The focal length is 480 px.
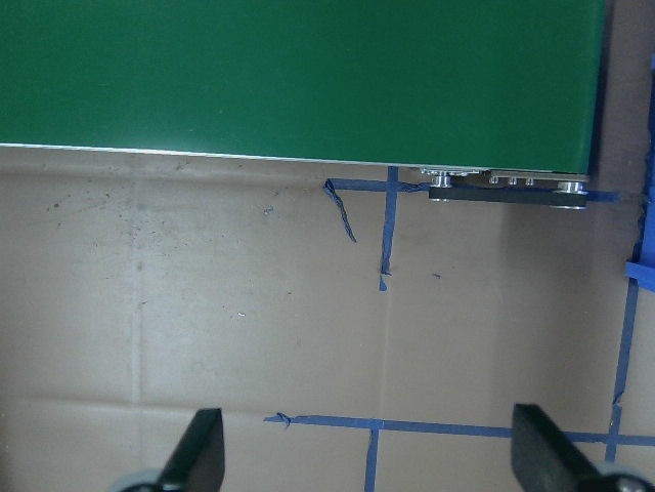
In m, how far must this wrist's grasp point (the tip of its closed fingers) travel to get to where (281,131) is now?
0.28

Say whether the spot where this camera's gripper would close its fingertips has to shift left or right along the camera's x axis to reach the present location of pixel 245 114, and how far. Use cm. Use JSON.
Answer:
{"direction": "left", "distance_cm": 8.0}

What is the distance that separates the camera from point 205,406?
1.611ft

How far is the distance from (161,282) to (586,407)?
1.456 feet

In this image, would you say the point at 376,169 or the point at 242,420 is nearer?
the point at 376,169

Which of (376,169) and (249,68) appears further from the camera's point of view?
(376,169)

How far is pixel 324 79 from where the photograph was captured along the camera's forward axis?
0.38m

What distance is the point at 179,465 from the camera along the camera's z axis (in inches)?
4.44

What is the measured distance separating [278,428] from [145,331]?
0.553ft

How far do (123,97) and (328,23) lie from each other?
177 millimetres

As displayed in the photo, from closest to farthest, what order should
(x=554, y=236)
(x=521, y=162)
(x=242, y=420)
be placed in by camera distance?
(x=521, y=162) → (x=554, y=236) → (x=242, y=420)

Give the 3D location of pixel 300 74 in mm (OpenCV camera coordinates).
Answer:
(-23, -137, 381)

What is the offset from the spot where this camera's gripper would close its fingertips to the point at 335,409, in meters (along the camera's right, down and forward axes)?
(-0.006, 0.109, 0.325)

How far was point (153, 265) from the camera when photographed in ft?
1.56

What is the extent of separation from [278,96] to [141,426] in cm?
36.4

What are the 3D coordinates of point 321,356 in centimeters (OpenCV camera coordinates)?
(-0.8, 11.1, 48.0)

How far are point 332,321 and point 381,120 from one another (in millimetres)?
203

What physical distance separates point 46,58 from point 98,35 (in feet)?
0.16

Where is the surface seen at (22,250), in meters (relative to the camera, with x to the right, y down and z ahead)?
(-0.311, 0.005, 0.480)

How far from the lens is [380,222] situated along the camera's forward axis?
0.46 metres

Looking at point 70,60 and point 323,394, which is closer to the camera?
point 70,60

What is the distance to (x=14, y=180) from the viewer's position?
1.548ft

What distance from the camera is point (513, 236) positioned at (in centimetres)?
45.8

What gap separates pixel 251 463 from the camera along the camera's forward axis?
19.53 inches

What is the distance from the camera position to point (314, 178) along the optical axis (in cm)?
46.0

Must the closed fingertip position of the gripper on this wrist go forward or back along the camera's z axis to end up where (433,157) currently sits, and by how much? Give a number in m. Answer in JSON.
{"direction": "forward", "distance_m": 0.223}

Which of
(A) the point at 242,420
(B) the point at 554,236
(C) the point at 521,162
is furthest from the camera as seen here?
(A) the point at 242,420
